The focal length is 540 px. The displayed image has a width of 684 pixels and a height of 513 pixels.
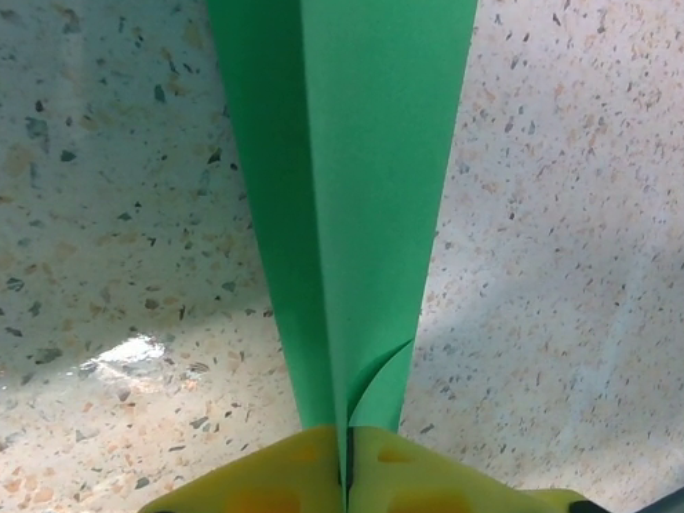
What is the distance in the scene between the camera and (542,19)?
140mm

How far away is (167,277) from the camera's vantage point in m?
0.108

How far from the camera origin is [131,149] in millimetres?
96

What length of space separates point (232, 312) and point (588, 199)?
0.127m

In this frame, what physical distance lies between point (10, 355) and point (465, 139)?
0.369ft

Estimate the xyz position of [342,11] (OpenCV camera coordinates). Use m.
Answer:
(0.000, -0.047, 0.103)

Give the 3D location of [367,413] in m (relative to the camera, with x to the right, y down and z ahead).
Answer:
(0.007, 0.042, 0.144)

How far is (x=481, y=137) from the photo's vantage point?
142 millimetres

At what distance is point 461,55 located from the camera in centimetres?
12.7

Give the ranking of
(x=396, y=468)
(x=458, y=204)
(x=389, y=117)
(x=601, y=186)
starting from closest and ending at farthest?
(x=396, y=468), (x=389, y=117), (x=458, y=204), (x=601, y=186)

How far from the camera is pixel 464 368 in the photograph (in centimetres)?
17.2

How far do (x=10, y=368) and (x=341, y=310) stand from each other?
6.7 cm

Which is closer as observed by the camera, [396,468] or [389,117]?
[396,468]

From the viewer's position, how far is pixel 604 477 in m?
0.269

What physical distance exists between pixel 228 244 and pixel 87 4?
50 millimetres

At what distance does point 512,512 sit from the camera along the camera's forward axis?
63mm

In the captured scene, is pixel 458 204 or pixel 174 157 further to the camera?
pixel 458 204

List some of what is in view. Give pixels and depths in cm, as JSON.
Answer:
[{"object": "sharp folded bright-green paper", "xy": [356, 134], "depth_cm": 11.5}]
